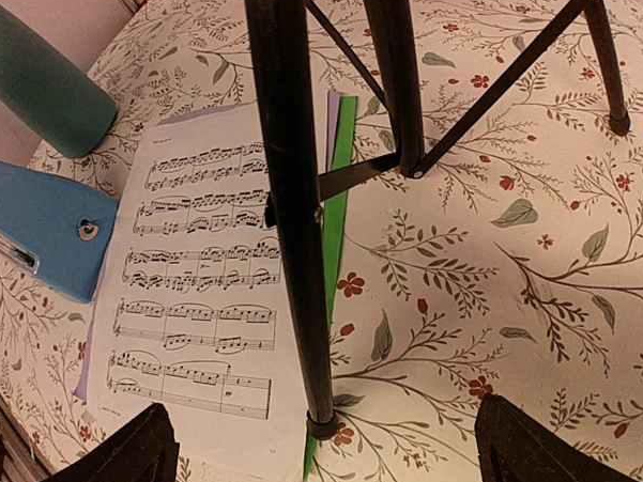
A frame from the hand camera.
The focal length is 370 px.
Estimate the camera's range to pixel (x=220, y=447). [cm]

~21 centimetres

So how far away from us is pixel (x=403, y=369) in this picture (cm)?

~21 centimetres

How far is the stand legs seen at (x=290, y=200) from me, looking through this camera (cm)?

~9 centimetres

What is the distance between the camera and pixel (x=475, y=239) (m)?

~0.22 metres

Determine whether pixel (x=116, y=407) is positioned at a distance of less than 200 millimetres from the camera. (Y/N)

N

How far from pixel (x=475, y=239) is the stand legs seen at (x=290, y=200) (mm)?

~169 millimetres

